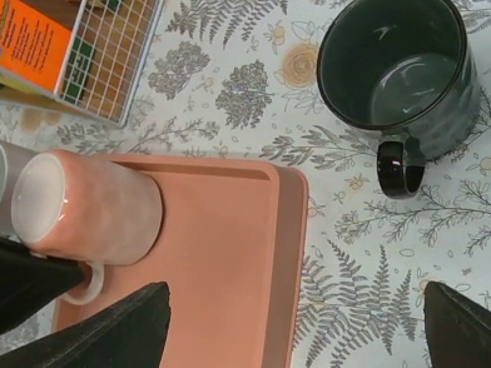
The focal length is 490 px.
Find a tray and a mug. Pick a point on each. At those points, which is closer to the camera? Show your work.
Tray: at (226, 253), depth ≈ 40.4 cm
Mug: at (395, 68), depth ≈ 36.0 cm
Comparison: 36.0 < 40.4
Closer to the camera: mug
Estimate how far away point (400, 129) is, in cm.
27.9
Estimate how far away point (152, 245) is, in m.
0.441
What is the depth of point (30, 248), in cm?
37.7
